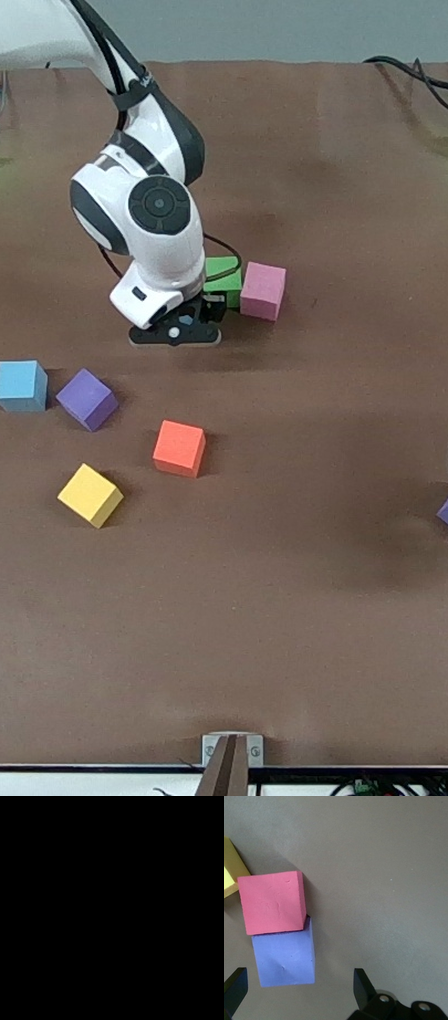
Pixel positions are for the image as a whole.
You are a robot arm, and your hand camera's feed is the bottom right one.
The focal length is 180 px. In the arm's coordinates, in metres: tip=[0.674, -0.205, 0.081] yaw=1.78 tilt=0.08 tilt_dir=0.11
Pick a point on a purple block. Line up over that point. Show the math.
Purple block: at (285, 957)
Spot straight below the gripper: (302, 964)
Offset right in the image ≈ -0.018 m
Offset up in the image ≈ 0.008 m
Image right, in the arm's axes = (cos(yaw), sin(yaw)) = (cos(1.78), sin(1.78)) = (-0.208, 0.978)
Image up, in the arm's axes = (-sin(yaw), cos(yaw)) = (-0.978, -0.208)
Move = offset right × image right + offset up × image up = -0.018 × (-0.208, 0.978) + 0.008 × (-0.978, -0.208) = (-0.004, -0.019) m
Target = tip + move = (0.674, -0.205) + (-0.004, -0.019) = (0.670, -0.224) m
Length of the move = √((-0.004)² + (-0.019)²) = 0.019 m
Lined up already (within 0.02 m)? 0.019 < 0.02, so yes
